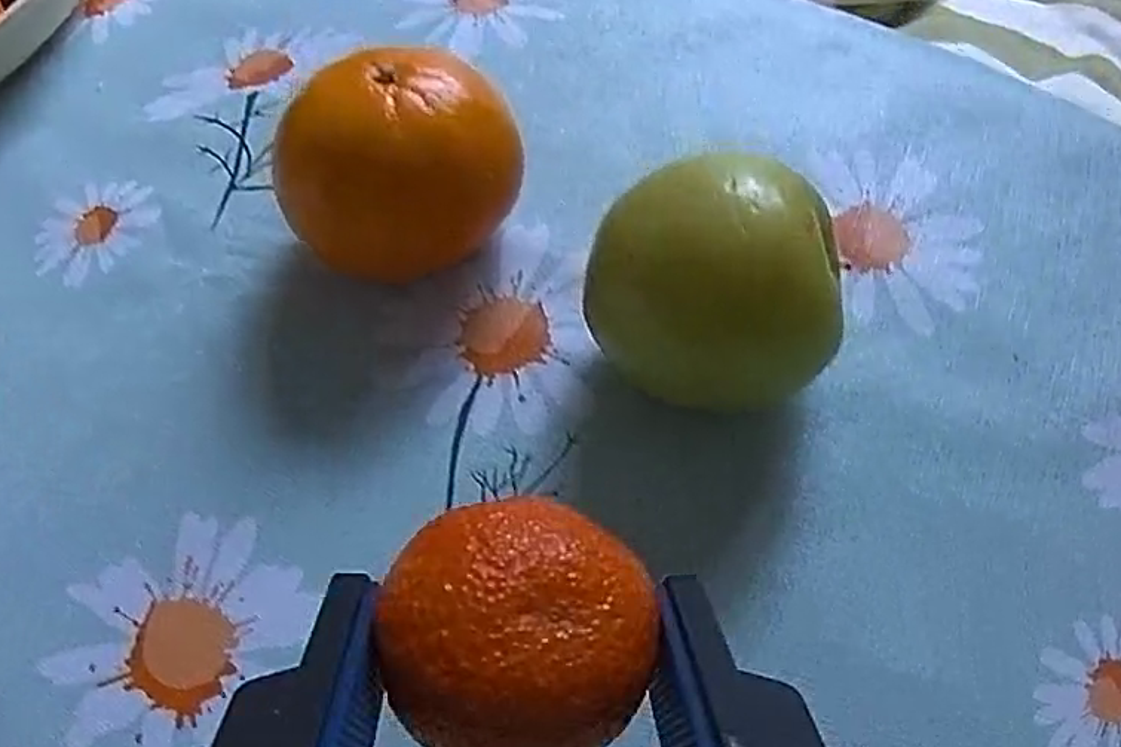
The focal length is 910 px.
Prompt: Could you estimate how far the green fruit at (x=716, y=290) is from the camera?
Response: The camera is 16.6 cm from the green fruit at (x=716, y=290).

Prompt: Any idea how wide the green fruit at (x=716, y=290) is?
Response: Looks like 5.1 cm.

